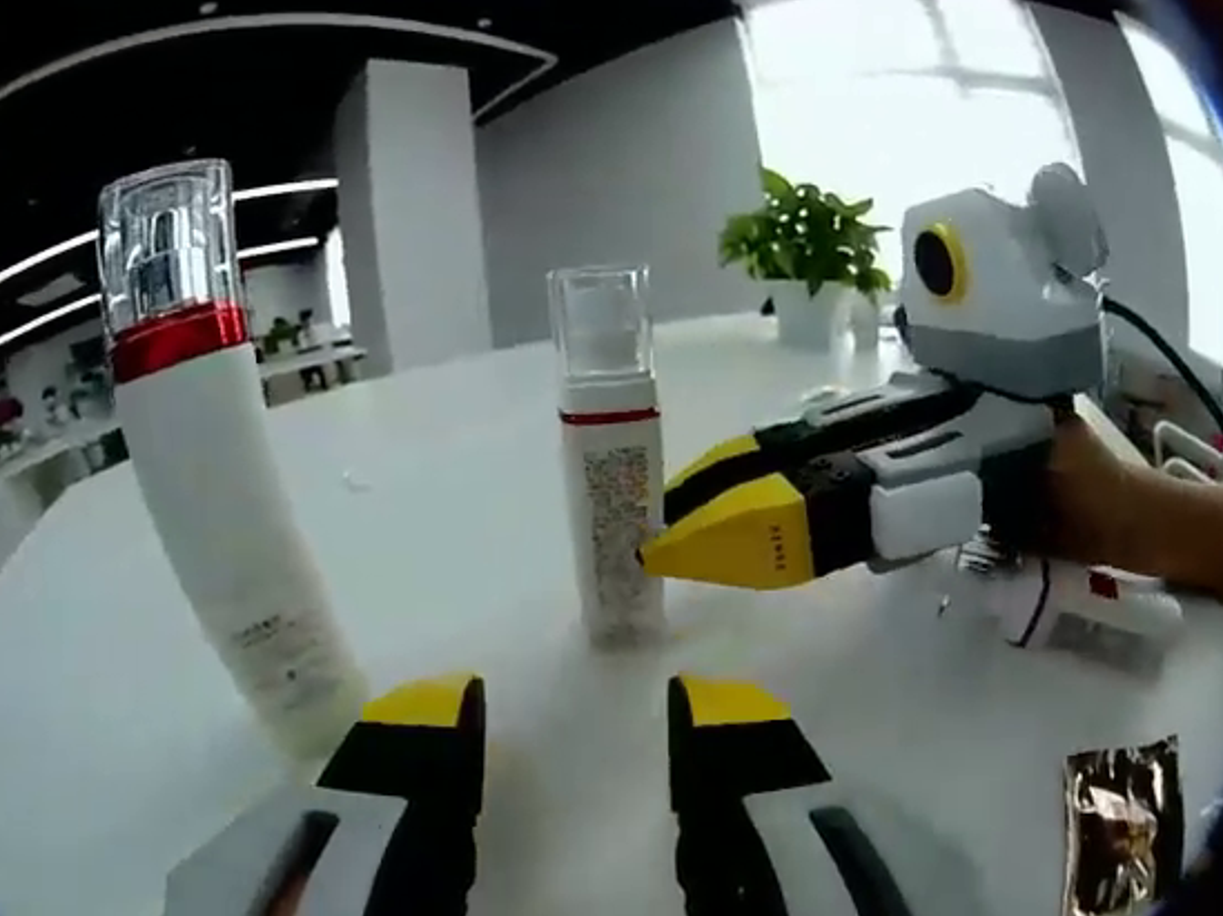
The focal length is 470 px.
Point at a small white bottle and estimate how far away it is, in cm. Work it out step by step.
Location: (607, 491)
Edges: (562, 459), (662, 451)
Size in pixels = sqrt((662 - 562)^2 + (459 - 451)^2) = 100 px
Real size: about 2.8 cm
Depth = focal length * real size / size in pixels = 470 * 2.8 / 100 = 13.2 cm
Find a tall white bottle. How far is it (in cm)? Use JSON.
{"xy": [219, 502], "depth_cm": 8.6}
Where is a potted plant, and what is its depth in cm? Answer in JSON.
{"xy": [811, 248], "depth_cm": 74.8}
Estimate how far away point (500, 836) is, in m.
0.089
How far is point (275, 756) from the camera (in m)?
0.108
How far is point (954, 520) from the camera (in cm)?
8.8
